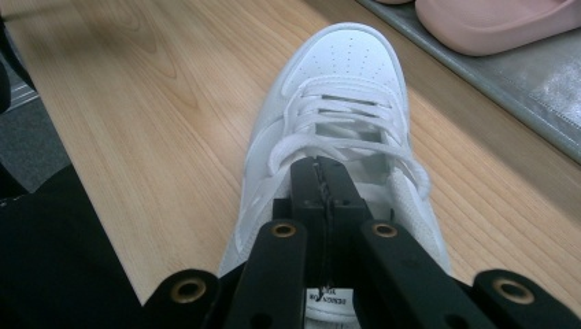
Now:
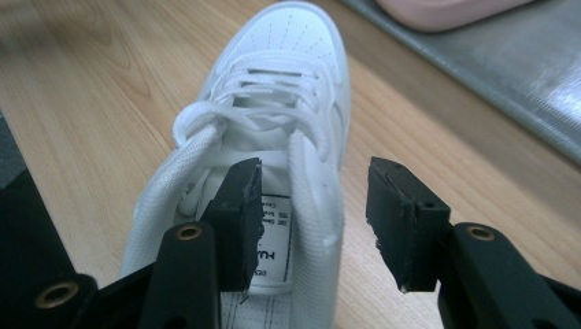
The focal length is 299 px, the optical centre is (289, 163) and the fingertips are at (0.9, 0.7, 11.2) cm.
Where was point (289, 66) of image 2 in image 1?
[363, 94]
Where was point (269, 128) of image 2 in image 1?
[356, 158]
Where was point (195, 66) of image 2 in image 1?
[240, 78]
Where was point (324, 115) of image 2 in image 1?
[406, 148]
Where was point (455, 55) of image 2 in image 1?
[500, 80]
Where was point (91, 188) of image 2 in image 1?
[142, 200]
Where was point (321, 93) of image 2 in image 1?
[397, 124]
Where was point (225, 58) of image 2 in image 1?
[288, 78]
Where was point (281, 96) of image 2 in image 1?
[359, 126]
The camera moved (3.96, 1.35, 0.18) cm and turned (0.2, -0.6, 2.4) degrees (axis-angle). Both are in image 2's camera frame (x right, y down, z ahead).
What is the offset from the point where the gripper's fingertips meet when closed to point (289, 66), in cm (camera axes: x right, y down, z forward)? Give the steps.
Match in image 1: (363, 94)
Lens distortion: small
With the camera's turn undone = (363, 94) rotated by (-0.2, 0.6, -2.4) degrees = (363, 92)
Parallax in x = 363 - 289 = 74 px
Pixels from centre = 363 - 289 = 74 px
Depth = (focal length × move right - pixels from centre × move ahead) / parallax = (299 × 3.96 - 74 × 0.18) / 74 = (1184.04 - 13.32) / 74 = 1170.72 / 74 = 15.8 cm
Right of the camera = (x - centre x) × depth / focal length = (289 - 289) × 15.8 / 299 = 0.0 cm
Down from the camera = (y - centre y) × depth / focal length = (66 - 163) × 15.8 / 299 = -5.1 cm
From the fingertips = (right, down, depth) - fingertips = (0.0, -5.1, 15.8) - (0.9, 0.7, 11.2) = (-0.9, -5.8, 4.6) cm
Between the fingers? no
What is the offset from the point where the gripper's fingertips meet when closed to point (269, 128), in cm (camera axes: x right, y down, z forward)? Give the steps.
Match in image 1: (356, 158)
Lens distortion: small
With the camera's turn undone = (356, 158) rotated by (-0.2, 0.6, -2.4) degrees = (359, 156)
Parallax in x = 359 - 269 = 90 px
Pixels from centre = 359 - 289 = 70 px
Depth = (focal length × move right - pixels from centre × move ahead) / parallax = (299 × 3.96 - 70 × 0.18) / 90 = (1184.04 - 12.6) / 90 = 1171.44 / 90 = 13.0 cm
Right of the camera = (x - centre x) × depth / focal length = (269 - 289) × 13.0 / 299 = -0.9 cm
Down from the camera = (y - centre y) × depth / focal length = (128 - 163) × 13.0 / 299 = -1.5 cm
From the fingertips = (right, down, depth) - fingertips = (-0.9, -1.5, 13.0) - (0.9, 0.7, 11.2) = (-1.8, -2.2, 1.8) cm
Between the fingers? no
